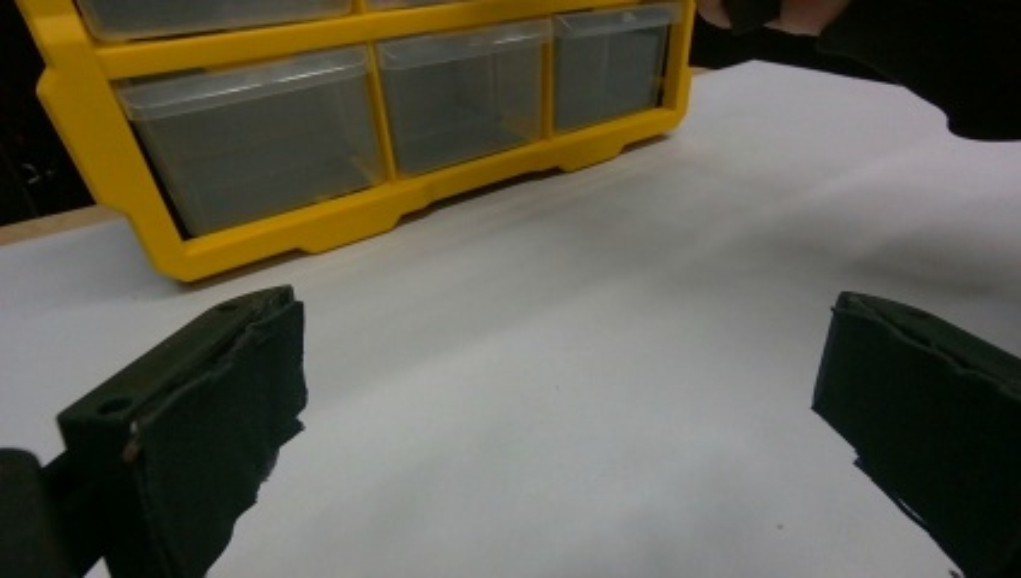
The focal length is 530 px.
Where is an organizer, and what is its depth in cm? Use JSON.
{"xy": [263, 138], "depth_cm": 27.4}
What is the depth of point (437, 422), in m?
0.202
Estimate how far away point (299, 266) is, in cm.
29.7
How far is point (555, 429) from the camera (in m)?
0.197
